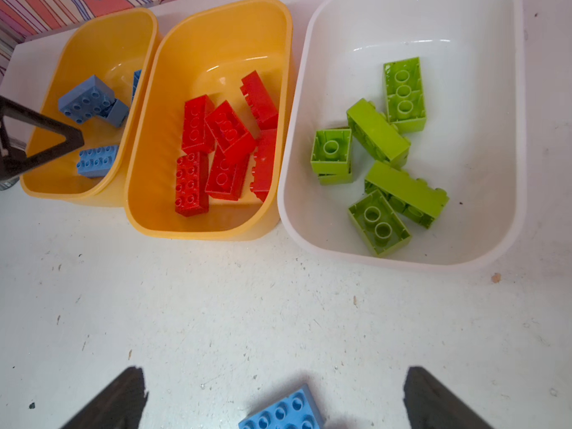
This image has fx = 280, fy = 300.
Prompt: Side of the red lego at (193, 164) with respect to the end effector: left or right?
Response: left

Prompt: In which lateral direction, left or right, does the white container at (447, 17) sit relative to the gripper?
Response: right

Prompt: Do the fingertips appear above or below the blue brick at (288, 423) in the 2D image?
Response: above

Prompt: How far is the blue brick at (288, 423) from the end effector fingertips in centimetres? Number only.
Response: 16.7

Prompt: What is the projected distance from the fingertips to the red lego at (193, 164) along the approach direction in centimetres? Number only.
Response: 25.3

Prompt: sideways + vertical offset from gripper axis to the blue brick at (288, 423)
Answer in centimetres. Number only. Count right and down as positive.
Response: [1.5, 15.0]

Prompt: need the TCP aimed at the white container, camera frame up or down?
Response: up

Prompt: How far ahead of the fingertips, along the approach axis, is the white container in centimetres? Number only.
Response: 25.5

